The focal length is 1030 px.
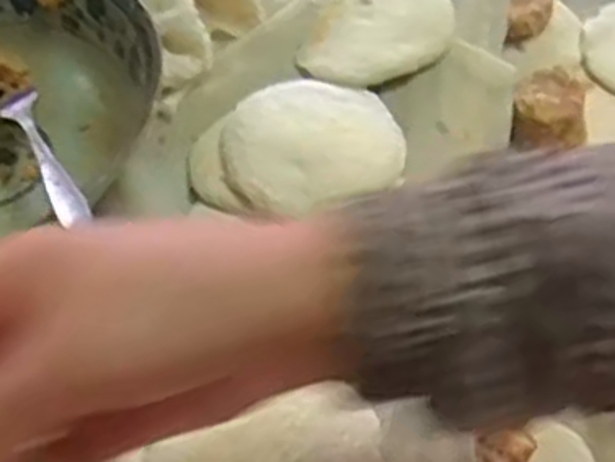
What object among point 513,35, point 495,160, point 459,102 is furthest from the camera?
point 513,35

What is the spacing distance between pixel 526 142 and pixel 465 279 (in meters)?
0.289

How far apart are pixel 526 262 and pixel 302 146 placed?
238 mm

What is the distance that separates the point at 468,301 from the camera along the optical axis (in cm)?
27.1

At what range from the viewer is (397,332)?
275 mm

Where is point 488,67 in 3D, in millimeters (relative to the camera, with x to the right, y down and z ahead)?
(97, -87, 550)

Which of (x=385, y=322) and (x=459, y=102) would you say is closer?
(x=385, y=322)

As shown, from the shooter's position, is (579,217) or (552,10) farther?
(552,10)

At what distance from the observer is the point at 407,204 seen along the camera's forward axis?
0.923 ft

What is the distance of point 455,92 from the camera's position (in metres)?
0.541

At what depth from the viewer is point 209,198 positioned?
1.649 feet

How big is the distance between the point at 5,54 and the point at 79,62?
4.6 cm

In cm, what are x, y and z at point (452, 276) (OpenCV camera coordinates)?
(3.9, 1.2, 27.1)

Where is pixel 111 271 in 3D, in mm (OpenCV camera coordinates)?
(-50, 11, 270)

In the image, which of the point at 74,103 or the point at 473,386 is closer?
the point at 473,386

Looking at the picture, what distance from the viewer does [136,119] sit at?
510 millimetres

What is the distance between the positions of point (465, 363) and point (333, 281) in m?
0.043

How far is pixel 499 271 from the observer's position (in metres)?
0.269

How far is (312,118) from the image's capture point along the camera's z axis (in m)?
0.508

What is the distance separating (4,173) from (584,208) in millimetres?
341

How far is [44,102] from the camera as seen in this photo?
55.5 cm

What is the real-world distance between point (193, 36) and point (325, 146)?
94 mm

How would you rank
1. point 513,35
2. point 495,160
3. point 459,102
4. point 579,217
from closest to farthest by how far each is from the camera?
point 579,217, point 495,160, point 459,102, point 513,35
